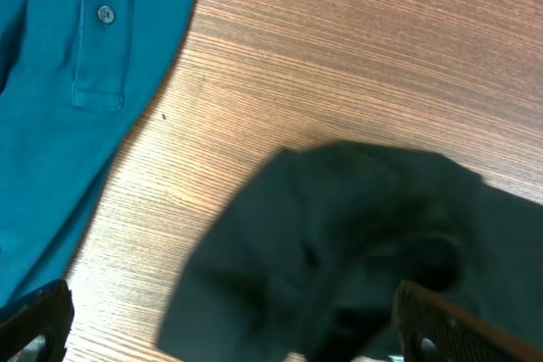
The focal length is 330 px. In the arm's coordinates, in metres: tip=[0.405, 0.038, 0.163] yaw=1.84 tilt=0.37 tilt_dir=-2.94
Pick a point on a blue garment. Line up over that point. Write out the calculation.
Blue garment: pixel (36, 71)
Where the gripper would land: (229, 202)
Error right in the image ≈ -0.137 m
Error up in the image ≈ 0.097 m
Image right, in the arm's axes = (cos(yaw), sin(yaw)) = (cos(1.84), sin(1.84)) = (-0.266, 0.964)
Image up, in the arm's axes = (-sin(yaw), cos(yaw)) = (-0.964, -0.266)
Move = error right * image right + error up * image up = -0.137 * (-0.266, 0.964) + 0.097 * (-0.964, -0.266) = (-0.057, -0.158) m
Goal = tip + move = (0.405, 0.038) + (-0.057, -0.158) = (0.348, -0.120) m
Distance to move = sqrt((-0.057)^2 + (-0.158)^2) = 0.168 m
Lined up before the move (within 0.02 m)? 0.168 >= 0.02, so no
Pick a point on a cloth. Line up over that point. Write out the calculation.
Cloth: pixel (355, 217)
Where the gripper would land: (229, 202)
Error right in the image ≈ 0.101 m
Error up in the image ≈ -0.011 m
Image right, in the arm's axes = (cos(yaw), sin(yaw)) = (cos(1.84), sin(1.84)) = (-0.266, 0.964)
Image up, in the arm's axes = (-sin(yaw), cos(yaw)) = (-0.964, -0.266)
Move = error right * image right + error up * image up = 0.101 * (-0.266, 0.964) + (-0.011) * (-0.964, -0.266) = (-0.016, 0.100) m
Goal = tip + move = (0.405, 0.038) + (-0.016, 0.100) = (0.389, 0.138) m
Distance to move = sqrt((-0.016)^2 + 0.100^2) = 0.101 m
Lined up before the move (within 0.02 m)? 0.101 >= 0.02, so no
